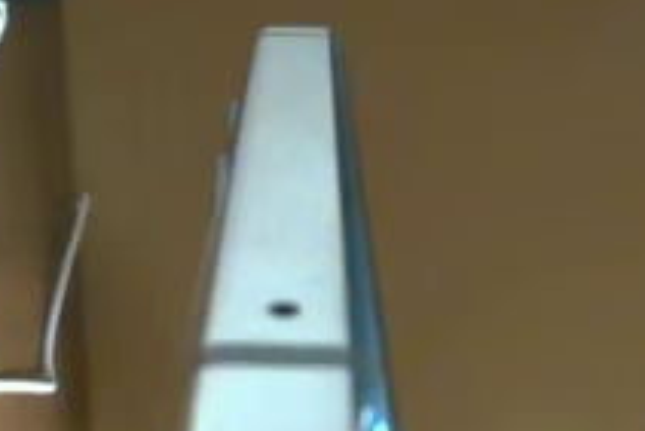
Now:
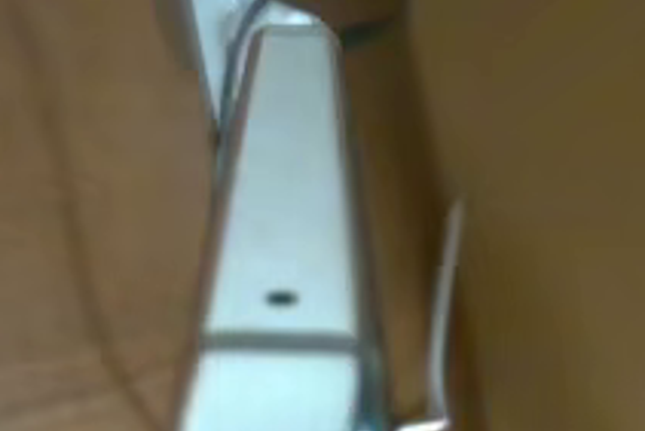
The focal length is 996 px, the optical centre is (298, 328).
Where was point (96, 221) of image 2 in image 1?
out of view
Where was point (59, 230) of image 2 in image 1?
out of view
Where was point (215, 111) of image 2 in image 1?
out of view
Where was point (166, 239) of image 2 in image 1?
out of view
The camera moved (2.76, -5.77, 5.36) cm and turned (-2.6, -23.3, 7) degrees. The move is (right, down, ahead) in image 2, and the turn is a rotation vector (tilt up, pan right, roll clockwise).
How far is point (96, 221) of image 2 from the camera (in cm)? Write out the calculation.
Match in image 1: out of view, so can't triangulate
Depth by eye ≈ 42.5 cm
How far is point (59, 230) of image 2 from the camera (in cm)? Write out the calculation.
Match in image 1: out of view, so can't triangulate
Depth by eye ≈ 40.2 cm
